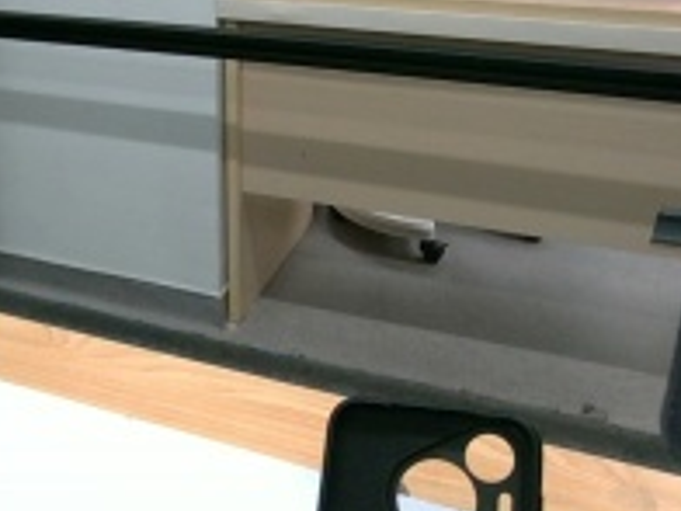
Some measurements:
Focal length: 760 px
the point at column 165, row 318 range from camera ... 1.73 meters
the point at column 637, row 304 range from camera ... 1.95 meters
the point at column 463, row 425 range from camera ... 0.29 meters
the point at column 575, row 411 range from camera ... 1.55 meters
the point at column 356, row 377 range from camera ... 1.59 meters
